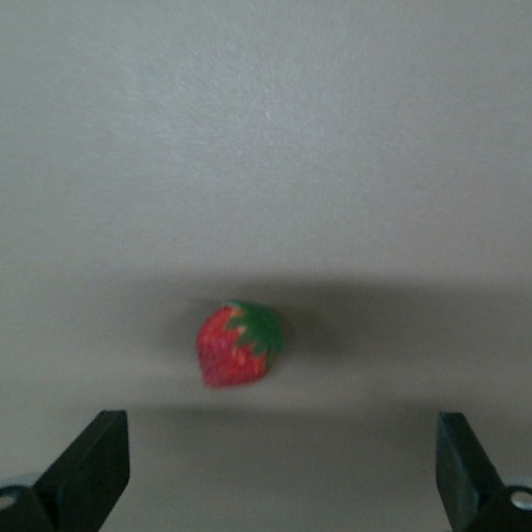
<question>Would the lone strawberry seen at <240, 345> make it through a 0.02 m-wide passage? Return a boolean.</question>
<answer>false</answer>
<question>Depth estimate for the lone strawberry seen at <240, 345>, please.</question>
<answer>roughly 0.187 m</answer>
